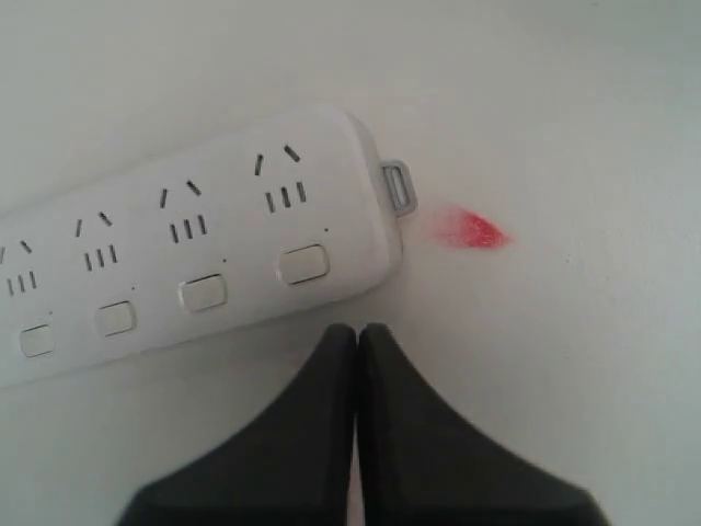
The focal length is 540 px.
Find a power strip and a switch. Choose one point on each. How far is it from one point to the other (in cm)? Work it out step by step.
Power strip: pixel (266, 221), depth ≈ 19.6 cm
Switch: pixel (300, 265), depth ≈ 19.2 cm
Offset in the image plane ≈ 2.0 cm
Depth offset = 19.6 − 19.2 = 0.4 cm
Distance = √(offset in the image plane² + depth offset²) = √(2.0² + 0.4²) = 2.0 cm
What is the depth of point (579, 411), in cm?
19.3
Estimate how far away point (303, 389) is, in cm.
8.8
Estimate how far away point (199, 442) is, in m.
0.235
